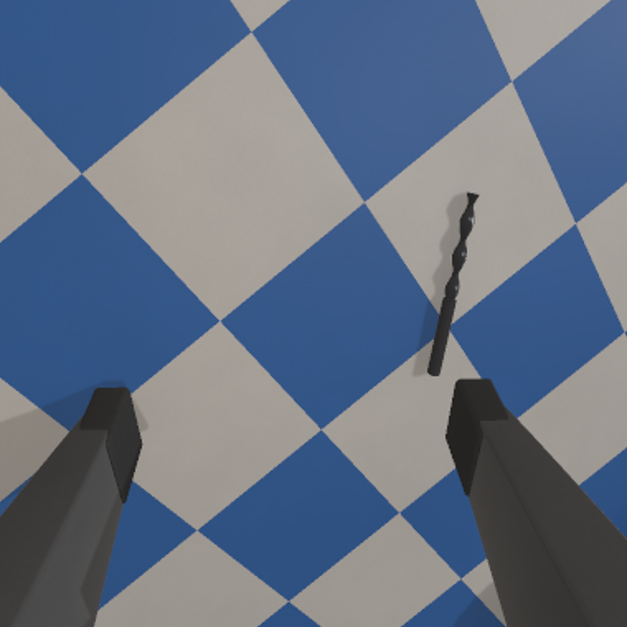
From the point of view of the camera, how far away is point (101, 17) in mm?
124

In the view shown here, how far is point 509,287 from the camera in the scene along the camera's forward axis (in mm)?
194

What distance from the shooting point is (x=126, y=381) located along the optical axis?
161mm

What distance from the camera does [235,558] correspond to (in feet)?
0.662

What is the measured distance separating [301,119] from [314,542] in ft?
0.512

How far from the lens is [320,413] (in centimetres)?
18.9

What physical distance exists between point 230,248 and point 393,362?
0.237 feet

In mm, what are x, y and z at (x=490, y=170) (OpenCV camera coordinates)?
(56, -46, 174)

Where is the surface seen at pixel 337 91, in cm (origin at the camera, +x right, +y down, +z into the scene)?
(0.6, -6.2, 14.9)

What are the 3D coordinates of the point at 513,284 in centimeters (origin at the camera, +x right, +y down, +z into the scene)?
(7.0, -1.0, 19.4)

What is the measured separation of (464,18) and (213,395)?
0.134 meters

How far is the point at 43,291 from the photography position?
0.143 m

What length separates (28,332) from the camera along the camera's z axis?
0.146 meters

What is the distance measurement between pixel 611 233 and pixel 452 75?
88 mm

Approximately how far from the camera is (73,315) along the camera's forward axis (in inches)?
5.85

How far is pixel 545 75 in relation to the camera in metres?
0.167
